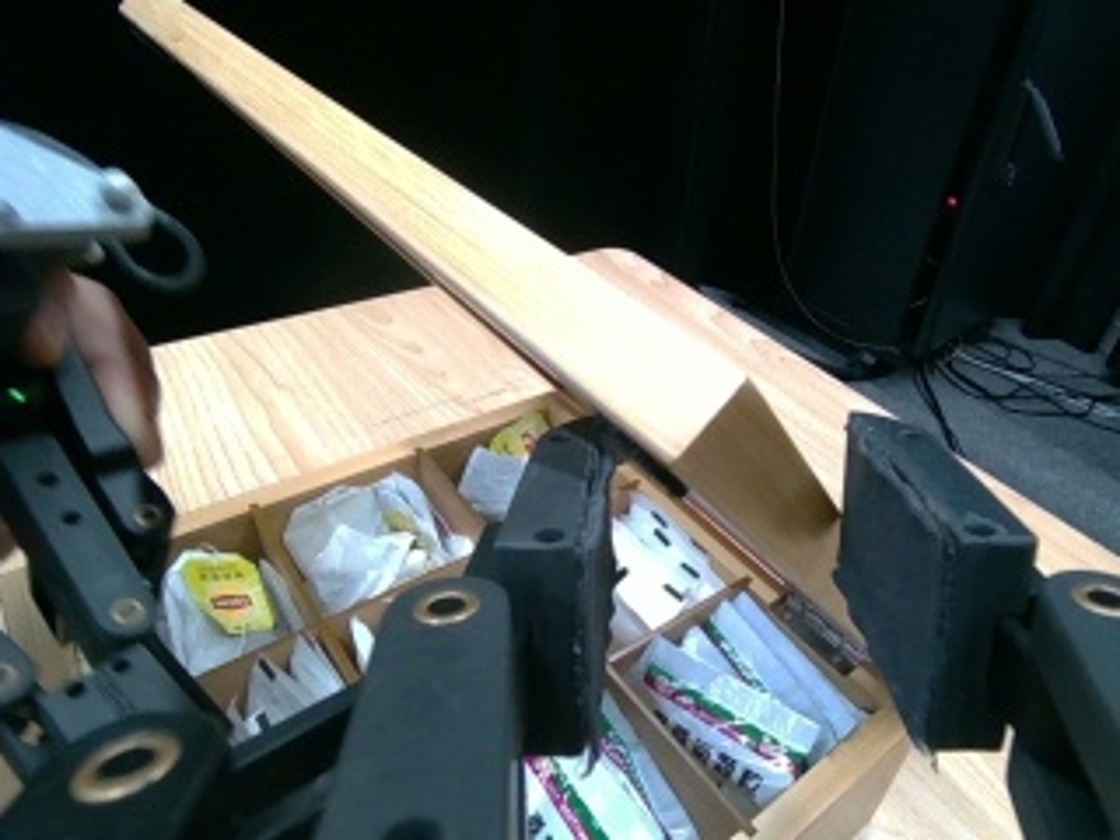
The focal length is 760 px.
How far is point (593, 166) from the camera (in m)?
1.531
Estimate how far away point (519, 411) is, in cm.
36.8
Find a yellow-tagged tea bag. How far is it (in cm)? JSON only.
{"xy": [225, 582], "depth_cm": 27.4}
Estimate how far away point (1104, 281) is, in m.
1.999
